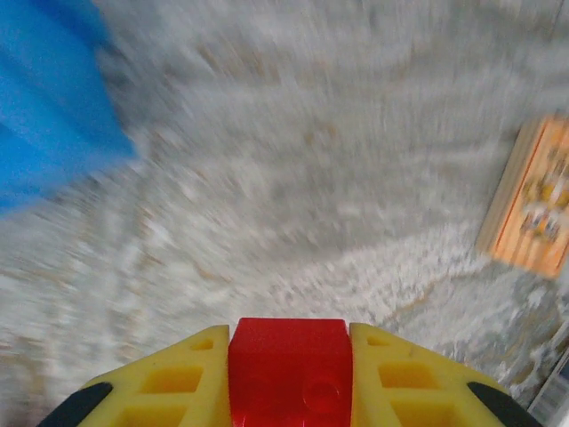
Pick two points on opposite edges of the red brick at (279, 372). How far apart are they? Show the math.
Physical size ≈ 2.5 cm
Endpoints: (228, 372), (351, 372)
Apparent size = 351 − 228 = 123 px
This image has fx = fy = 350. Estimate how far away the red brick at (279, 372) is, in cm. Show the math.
Depth = focal length × physical size ÷ apparent size = 350 × 2.5 ÷ 123 = 7.1 cm
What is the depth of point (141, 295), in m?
0.16
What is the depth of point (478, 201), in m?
0.15
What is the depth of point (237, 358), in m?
0.07
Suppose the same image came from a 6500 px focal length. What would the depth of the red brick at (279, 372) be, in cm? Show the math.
Depth = focal length × physical size ÷ apparent size = 6500 × 2.5 ÷ 123 = 132.1 cm
